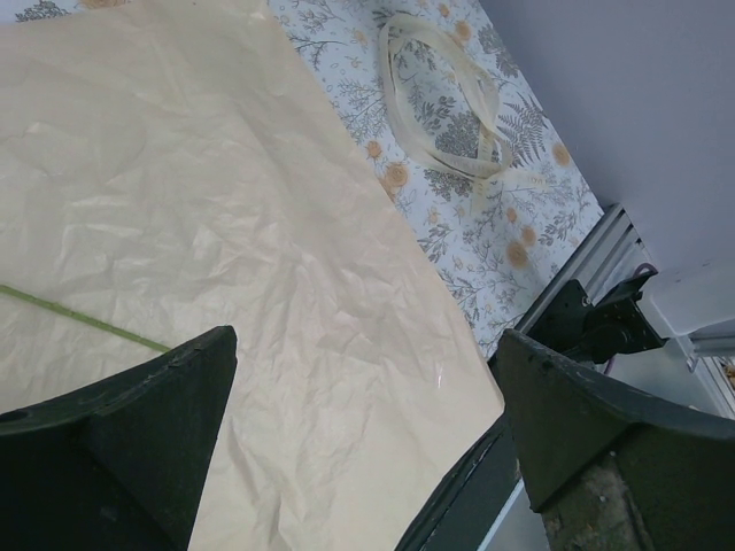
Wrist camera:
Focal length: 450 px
Tell me: the stem at pixel [80, 319] or the paper at pixel [207, 207], which is nearer the camera?
the stem
Which is nearest the camera out of pixel [656, 367] and pixel [108, 22]?
pixel [108, 22]
Tell me the distance between the camera and pixel [340, 184]. Answer in mm.
about 474 mm
What's the range from the camera to pixel [329, 215] (mm)?
about 459 mm
What is the distance between the camera and pixel [172, 191] (mm)?
about 385 mm
